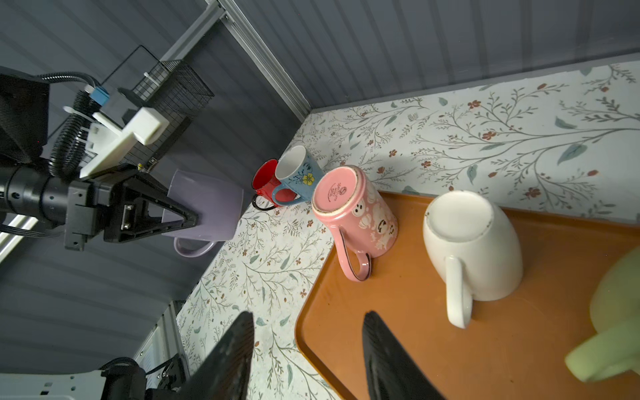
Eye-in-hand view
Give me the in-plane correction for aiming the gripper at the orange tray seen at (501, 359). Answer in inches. right by 7.0, down by 5.2
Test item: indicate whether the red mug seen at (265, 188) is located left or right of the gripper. left
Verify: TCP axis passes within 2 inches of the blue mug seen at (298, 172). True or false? false
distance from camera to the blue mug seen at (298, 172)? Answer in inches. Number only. 16.7
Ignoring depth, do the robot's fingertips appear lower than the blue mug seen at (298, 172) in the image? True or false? true
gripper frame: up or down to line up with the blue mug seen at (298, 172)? down
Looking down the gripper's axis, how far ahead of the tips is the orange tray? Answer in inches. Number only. 2.5
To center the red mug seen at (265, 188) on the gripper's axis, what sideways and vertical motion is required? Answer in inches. left by 4.1, down by 4.8
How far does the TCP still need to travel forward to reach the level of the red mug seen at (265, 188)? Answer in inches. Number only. 15.7
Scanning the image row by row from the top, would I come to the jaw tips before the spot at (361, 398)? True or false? true
